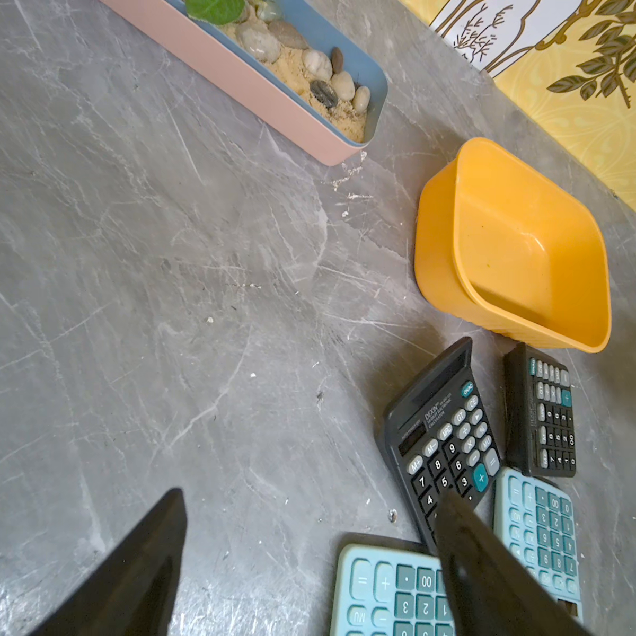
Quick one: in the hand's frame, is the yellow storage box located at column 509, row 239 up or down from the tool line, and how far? down 38 millimeters
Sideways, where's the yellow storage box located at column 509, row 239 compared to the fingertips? right 251 millimeters
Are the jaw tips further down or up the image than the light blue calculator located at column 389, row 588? up
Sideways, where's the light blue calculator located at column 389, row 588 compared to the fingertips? right 64 millimeters
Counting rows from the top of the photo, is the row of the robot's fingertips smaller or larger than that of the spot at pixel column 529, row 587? smaller
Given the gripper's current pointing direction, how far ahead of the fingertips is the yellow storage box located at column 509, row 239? 363 millimeters
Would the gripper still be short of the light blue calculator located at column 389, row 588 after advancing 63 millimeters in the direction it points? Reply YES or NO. YES
